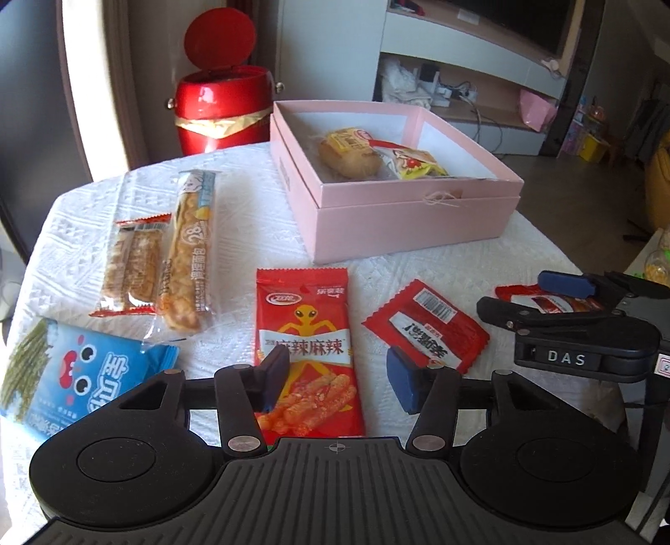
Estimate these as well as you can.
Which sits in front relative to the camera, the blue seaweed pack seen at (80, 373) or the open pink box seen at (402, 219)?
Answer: Should be the blue seaweed pack.
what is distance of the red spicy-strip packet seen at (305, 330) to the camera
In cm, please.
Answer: Its depth is about 18.3 centimetres.
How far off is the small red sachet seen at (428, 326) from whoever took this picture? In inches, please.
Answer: It's 8.0 inches away.
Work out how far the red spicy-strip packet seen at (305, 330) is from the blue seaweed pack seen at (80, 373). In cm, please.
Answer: Around 14.6 centimetres.
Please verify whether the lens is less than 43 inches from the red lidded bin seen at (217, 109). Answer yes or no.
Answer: Yes
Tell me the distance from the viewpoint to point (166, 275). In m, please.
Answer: About 0.180 metres.
